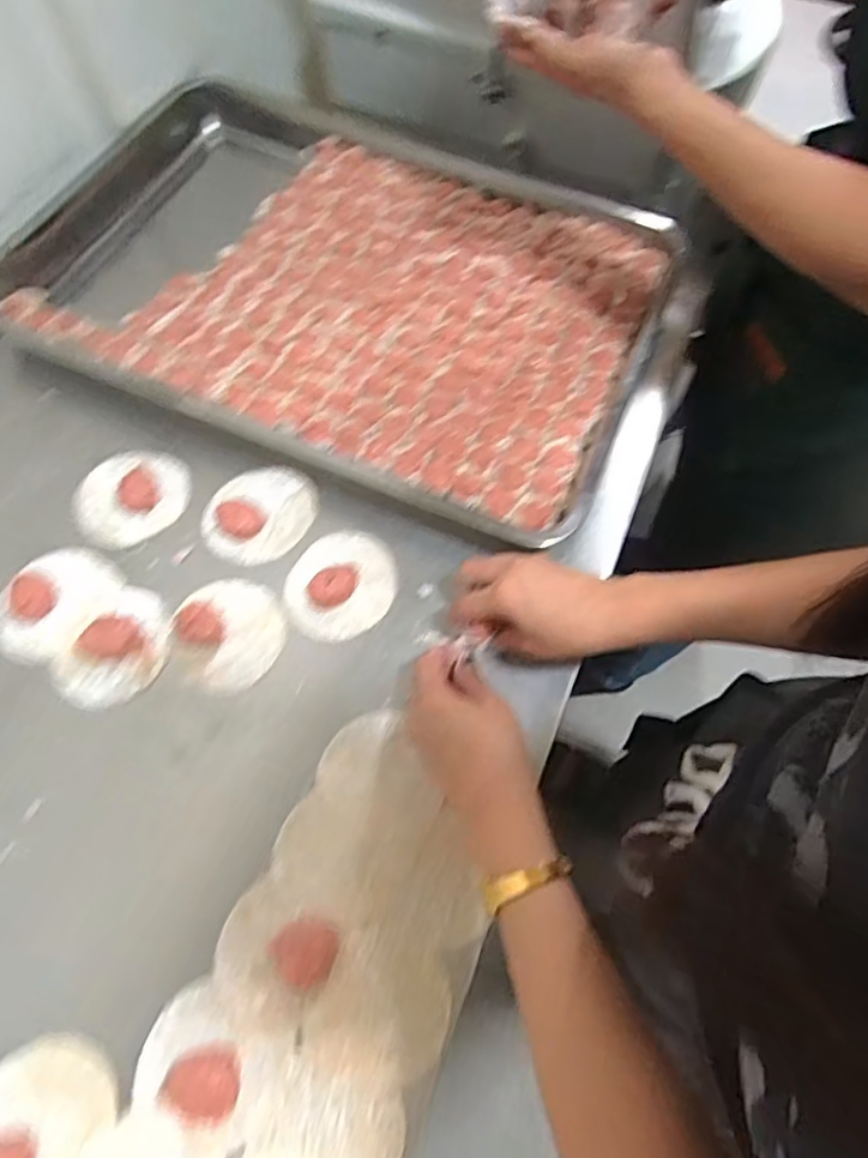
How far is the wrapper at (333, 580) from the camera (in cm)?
53.9
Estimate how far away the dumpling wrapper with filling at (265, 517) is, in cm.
57.0
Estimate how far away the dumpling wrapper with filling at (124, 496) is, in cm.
57.3
